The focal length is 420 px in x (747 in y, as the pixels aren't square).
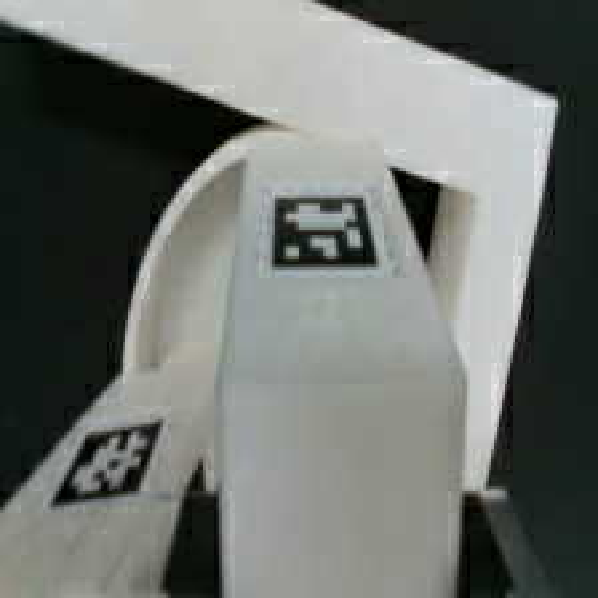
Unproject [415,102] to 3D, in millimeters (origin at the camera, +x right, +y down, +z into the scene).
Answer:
(34, -33, 127)

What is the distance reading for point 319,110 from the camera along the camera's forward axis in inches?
4.98

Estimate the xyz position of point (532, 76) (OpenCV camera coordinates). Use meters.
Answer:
(0.085, -0.045, 0.156)

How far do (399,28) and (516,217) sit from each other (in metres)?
0.055

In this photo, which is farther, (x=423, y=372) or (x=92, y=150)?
(x=92, y=150)

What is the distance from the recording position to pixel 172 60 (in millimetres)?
122

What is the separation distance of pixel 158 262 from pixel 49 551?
0.203 feet

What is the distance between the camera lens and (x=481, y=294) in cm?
13.8

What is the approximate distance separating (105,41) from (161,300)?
5.0cm

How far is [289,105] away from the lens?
0.126 meters

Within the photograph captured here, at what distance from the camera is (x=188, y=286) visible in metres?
0.155

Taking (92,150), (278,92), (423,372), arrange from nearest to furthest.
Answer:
(423,372) → (278,92) → (92,150)

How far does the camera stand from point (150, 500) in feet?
0.296

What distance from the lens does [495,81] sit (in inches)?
5.03

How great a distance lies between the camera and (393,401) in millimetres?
64

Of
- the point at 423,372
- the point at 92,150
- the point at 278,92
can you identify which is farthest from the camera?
the point at 92,150

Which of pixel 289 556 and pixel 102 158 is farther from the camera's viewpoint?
pixel 102 158

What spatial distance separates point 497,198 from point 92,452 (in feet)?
0.413

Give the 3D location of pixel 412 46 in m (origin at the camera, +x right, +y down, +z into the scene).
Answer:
(0.032, -0.041, 0.125)

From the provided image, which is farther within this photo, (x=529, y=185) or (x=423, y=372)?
(x=529, y=185)

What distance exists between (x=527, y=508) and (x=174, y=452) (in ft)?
0.510

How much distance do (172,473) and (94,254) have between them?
0.264ft

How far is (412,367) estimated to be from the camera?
6.5cm
